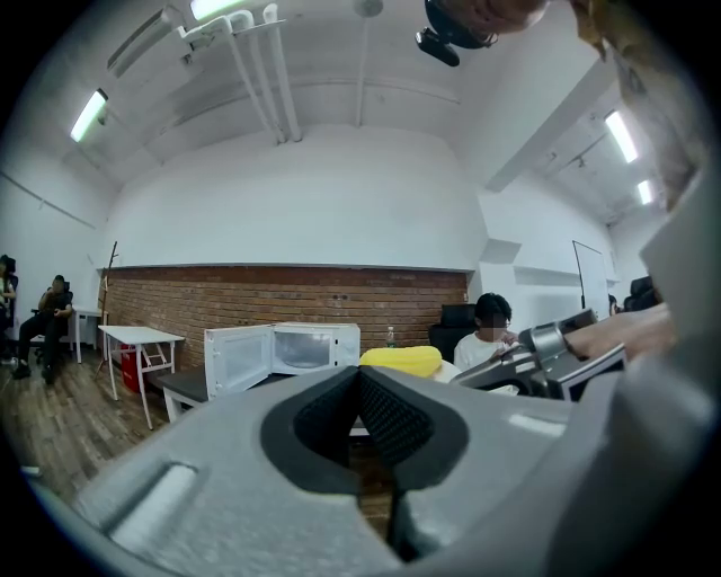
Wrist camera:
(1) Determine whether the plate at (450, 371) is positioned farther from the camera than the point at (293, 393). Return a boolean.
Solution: true
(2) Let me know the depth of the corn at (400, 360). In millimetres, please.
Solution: roughly 231 mm
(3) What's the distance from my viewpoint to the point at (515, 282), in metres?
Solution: roughly 1.209 m
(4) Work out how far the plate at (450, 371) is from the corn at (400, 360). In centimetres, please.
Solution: roughly 9.3 cm
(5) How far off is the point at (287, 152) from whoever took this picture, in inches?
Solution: roughly 52.8 in
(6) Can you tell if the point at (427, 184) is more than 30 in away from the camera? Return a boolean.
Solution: true
